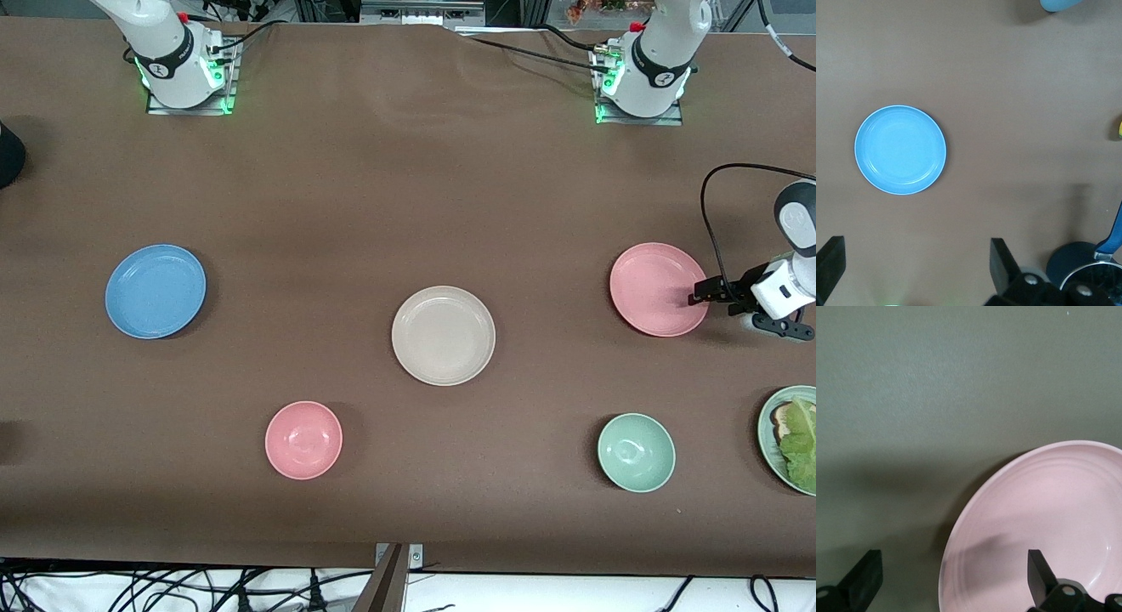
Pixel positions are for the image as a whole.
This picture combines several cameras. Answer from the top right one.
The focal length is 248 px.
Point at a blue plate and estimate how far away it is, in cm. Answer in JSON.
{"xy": [900, 149], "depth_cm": 55.1}
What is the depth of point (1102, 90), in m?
0.508
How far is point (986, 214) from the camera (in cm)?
58.3
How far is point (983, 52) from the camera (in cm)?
50.1
